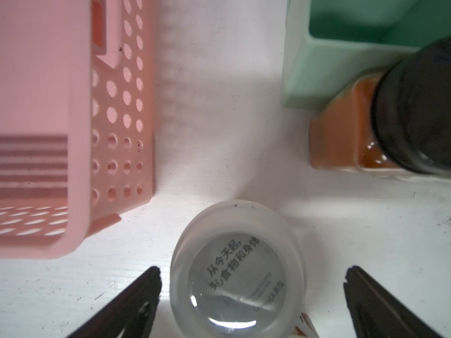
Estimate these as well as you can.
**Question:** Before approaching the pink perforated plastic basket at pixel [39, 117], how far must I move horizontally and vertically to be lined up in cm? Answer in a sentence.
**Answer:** In the wrist camera view, aligning the jaws with the pink perforated plastic basket at pixel [39, 117] takes a move of 19.0 cm to the left and 5.0 cm up.

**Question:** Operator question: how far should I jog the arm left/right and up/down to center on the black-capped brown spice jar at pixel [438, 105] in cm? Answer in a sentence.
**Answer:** To point right at the black-capped brown spice jar at pixel [438, 105], I need to shift 6.2 cm to the right and 7.7 cm up.

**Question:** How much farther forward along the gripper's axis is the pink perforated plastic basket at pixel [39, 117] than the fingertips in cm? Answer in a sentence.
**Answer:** The fingertips would draw level with the pink perforated plastic basket at pixel [39, 117] after a forward move of 10.4 cm.

